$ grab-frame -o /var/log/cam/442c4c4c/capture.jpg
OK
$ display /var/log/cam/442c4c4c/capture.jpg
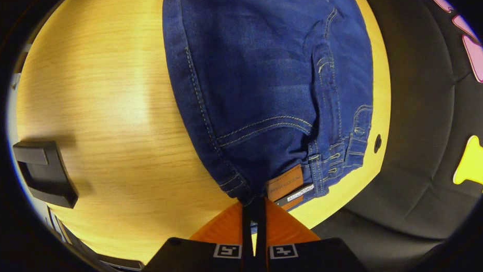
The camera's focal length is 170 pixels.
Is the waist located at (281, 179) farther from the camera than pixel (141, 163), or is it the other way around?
The waist located at (281, 179).
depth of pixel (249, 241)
Approximately 7.4cm.
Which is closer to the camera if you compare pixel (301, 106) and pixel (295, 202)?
Pixel (301, 106).
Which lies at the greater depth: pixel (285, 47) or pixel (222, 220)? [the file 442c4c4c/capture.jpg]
Pixel (285, 47).
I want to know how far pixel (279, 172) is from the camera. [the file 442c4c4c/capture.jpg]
Approximately 14.2cm.
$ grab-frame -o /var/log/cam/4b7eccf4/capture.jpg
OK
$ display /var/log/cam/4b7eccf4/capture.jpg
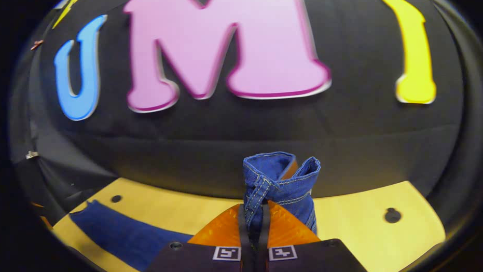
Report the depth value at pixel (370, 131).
Approximately 26.0cm.
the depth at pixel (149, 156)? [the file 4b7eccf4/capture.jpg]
Approximately 37.5cm.
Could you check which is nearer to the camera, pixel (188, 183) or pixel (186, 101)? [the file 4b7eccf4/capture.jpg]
Pixel (186, 101).
